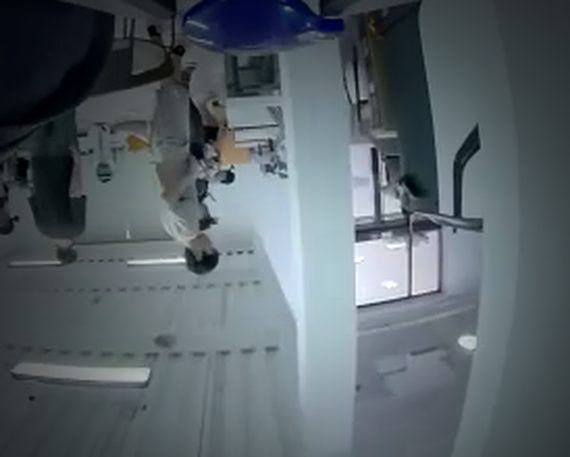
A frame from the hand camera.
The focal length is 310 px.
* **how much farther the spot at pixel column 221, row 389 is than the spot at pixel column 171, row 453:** 0.7 m
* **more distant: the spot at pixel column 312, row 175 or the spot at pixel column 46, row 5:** the spot at pixel column 312, row 175
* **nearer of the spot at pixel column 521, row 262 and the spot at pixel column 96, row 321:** the spot at pixel column 521, row 262
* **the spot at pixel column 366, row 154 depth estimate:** 5.4 m
